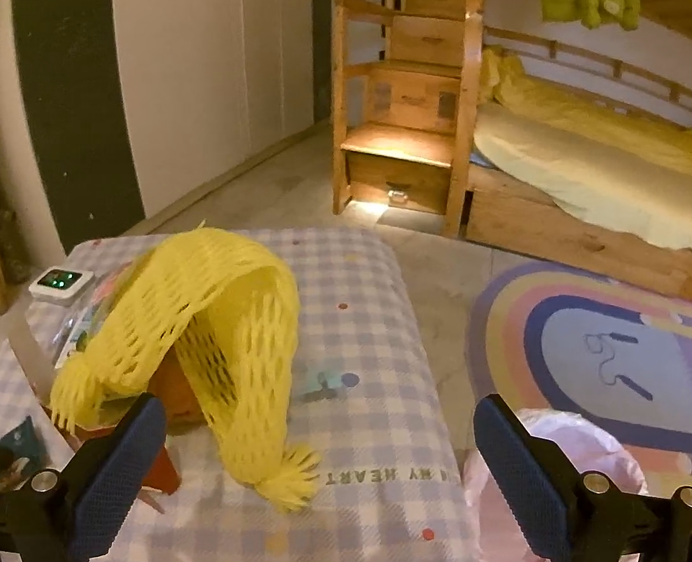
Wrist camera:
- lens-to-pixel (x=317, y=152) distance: 85.7 in
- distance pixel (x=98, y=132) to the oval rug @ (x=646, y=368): 71.6 in
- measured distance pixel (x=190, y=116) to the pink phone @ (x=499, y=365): not found
